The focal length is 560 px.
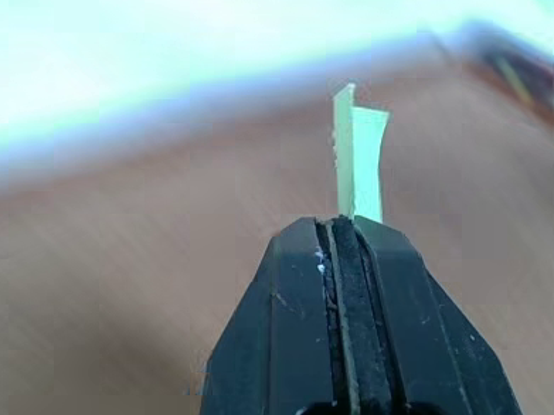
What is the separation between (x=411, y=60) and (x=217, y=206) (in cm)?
22.1

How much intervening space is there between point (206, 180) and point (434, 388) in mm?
185

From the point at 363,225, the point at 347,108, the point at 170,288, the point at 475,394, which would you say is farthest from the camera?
the point at 170,288

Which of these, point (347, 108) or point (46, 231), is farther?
point (46, 231)

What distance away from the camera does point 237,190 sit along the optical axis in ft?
0.771

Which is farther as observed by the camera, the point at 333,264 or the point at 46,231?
the point at 46,231

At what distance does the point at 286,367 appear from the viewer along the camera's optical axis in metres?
0.061

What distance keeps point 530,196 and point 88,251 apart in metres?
0.225

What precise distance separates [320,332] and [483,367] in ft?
0.061

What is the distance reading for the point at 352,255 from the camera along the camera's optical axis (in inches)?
2.98

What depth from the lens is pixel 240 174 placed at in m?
0.243

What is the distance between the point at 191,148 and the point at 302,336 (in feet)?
0.633

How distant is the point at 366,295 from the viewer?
0.069 metres

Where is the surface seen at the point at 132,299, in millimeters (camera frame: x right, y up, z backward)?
(-47, -30, -182)

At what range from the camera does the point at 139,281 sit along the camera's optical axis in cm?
18.8

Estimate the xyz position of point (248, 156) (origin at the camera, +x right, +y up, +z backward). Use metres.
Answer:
(-0.013, 0.023, -0.254)

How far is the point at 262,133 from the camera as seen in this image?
27.0 cm

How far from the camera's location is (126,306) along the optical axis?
179 mm

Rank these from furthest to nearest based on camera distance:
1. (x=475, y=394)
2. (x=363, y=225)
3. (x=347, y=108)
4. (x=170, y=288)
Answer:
(x=170, y=288) → (x=347, y=108) → (x=363, y=225) → (x=475, y=394)

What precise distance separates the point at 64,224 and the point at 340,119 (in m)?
0.119

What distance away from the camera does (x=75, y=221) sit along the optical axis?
0.655 feet

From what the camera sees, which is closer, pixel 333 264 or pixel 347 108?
pixel 333 264

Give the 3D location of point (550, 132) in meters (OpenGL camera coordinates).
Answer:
(0.177, 0.049, -0.356)
